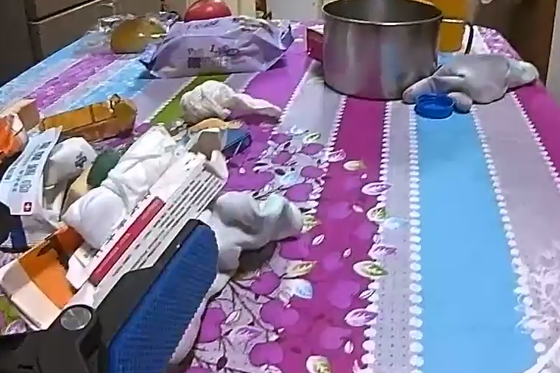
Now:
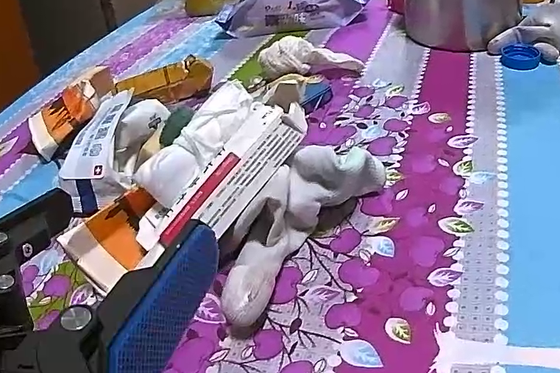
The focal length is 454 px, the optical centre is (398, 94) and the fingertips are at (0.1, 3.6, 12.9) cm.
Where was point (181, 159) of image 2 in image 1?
[109, 201]
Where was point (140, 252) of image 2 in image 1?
[70, 290]
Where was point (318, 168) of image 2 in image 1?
[238, 213]
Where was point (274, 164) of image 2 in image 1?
[196, 209]
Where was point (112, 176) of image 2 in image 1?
[41, 214]
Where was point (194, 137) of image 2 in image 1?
[121, 180]
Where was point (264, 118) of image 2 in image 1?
[187, 164]
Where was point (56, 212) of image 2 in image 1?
out of view
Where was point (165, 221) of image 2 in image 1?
[94, 261]
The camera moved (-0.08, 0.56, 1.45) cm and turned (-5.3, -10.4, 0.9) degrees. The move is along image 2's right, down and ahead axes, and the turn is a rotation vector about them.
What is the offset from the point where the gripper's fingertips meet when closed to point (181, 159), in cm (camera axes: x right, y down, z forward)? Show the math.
Same point in image 1: (109, 201)
Lens distortion: too large to triangulate
Depth by eye ≈ 23.6 cm
Right of the camera ≈ -12.4 cm
Down from the camera ≈ 3.7 cm
Offset = (right, down, depth) − fingertips = (-12.4, 3.7, 23.6) − (0.1, 3.6, 12.9) = (-12.5, 0.1, 10.7) cm
Would closing now pinch that exact spot? no
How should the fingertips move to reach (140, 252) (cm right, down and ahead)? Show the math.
Same point in image 1: (70, 290)
Lens distortion: too large to triangulate
Depth by eye ≈ 22.8 cm
Right of the camera ≈ -15.5 cm
Down from the camera ≈ 9.5 cm
Offset = (right, down, depth) − fingertips = (-15.5, 9.5, 22.8) − (0.1, 3.6, 12.9) = (-15.6, 5.9, 9.9) cm
Would closing now pinch that exact spot? no
